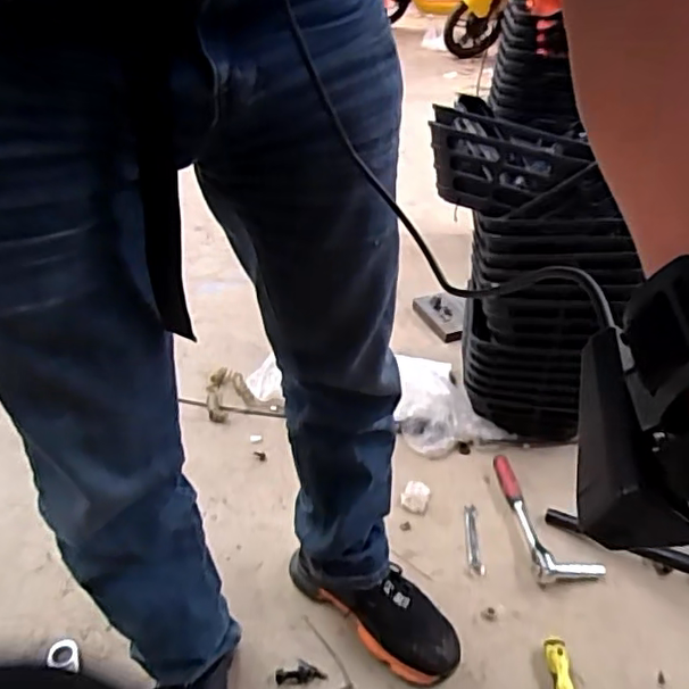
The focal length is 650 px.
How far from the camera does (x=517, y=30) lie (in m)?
1.460

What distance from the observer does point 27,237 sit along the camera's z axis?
1.340ft

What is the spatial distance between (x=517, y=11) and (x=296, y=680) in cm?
140.5

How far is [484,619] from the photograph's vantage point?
0.929 meters

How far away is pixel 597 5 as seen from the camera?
23.2 cm

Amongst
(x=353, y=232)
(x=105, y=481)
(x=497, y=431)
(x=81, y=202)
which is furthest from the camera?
(x=497, y=431)

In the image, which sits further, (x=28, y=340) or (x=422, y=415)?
(x=422, y=415)

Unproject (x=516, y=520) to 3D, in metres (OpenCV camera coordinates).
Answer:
(0.282, 0.288, 1.069)

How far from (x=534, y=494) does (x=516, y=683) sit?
31.9cm

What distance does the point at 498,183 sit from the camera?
3.301 ft

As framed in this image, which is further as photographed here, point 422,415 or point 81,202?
point 422,415

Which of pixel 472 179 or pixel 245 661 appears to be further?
pixel 472 179

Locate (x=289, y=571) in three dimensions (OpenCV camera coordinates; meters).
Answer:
(-0.082, 0.337, 0.970)

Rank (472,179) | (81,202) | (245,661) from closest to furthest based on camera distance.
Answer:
(81,202) → (245,661) → (472,179)

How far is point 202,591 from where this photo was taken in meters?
0.677

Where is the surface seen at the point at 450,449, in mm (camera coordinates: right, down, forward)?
(194, 192, 1188)

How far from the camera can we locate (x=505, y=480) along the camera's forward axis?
3.675 ft

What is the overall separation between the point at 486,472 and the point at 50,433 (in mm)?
837

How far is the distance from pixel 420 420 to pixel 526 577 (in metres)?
0.333

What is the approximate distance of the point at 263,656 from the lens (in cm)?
87.5

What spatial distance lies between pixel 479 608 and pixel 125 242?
74.7 cm

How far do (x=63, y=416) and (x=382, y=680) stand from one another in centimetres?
59.9

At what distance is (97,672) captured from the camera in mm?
861
